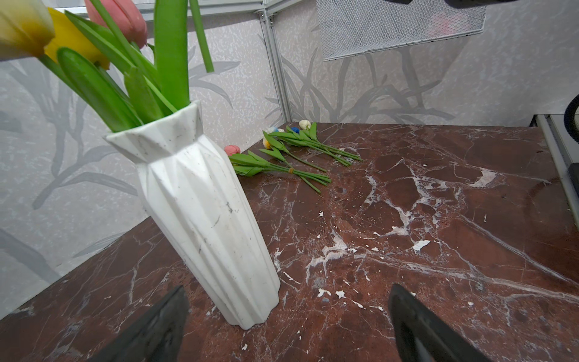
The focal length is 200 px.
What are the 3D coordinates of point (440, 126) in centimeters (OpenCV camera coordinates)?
(40.3, -13.2, 53.6)

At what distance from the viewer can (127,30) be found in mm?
157

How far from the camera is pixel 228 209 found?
0.18 meters

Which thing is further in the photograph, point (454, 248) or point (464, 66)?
point (464, 66)

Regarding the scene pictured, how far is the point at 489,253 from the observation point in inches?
10.16

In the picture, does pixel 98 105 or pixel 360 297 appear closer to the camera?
pixel 98 105

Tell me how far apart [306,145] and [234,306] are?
0.46 metres

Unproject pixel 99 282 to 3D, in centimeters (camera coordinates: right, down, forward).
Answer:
(-34.9, 17.6, 37.4)

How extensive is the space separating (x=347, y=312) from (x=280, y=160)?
417 millimetres

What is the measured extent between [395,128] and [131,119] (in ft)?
2.06

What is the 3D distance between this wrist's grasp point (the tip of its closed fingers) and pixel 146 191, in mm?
132

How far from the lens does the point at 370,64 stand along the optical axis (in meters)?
0.62

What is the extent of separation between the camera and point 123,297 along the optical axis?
13.13 inches

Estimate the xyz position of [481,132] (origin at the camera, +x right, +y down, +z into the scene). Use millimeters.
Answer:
(450, -104, 473)

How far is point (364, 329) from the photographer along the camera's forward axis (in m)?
0.23

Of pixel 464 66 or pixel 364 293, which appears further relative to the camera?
pixel 464 66

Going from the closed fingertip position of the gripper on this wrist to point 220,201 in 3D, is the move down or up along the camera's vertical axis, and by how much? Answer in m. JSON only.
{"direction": "up", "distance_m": 0.034}

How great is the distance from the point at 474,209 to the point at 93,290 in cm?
65.4

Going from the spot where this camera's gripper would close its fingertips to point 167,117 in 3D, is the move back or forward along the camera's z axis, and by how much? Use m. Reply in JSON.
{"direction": "forward", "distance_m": 0.044}

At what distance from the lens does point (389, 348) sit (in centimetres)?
20.7

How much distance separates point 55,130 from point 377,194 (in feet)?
2.11

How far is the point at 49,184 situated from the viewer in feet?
1.33

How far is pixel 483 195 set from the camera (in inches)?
13.03

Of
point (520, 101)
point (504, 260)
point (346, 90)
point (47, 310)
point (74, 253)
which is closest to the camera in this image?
point (504, 260)

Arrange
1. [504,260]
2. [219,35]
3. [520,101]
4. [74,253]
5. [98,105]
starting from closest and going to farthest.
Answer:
1. [98,105]
2. [504,260]
3. [74,253]
4. [520,101]
5. [219,35]

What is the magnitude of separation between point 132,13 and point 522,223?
1.619ft

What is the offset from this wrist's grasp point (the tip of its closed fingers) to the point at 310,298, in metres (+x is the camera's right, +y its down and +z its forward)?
(0.029, 0.093, 0.170)
